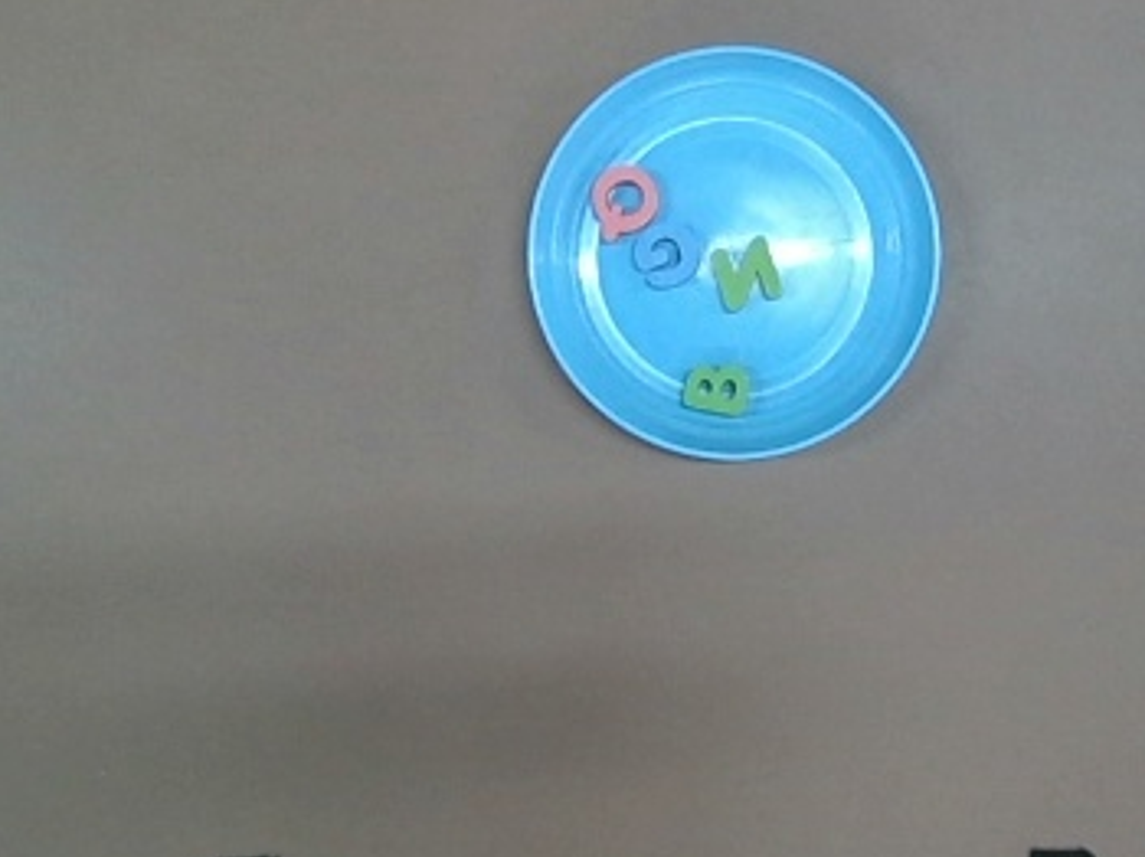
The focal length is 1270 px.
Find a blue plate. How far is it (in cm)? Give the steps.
Pixel: (734, 237)
Edge pixels: (588, 107), (878, 397)
Size in pixels = sqrt((878 - 588)^2 + (397 - 107)^2) = 410 px
True size: about 19.7 cm
Distance = focal length * true size / size in pixels = 1270 * 19.7 / 410 = 61.0 cm
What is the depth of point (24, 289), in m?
0.63
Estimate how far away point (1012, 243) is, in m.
0.63
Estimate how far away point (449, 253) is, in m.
0.63
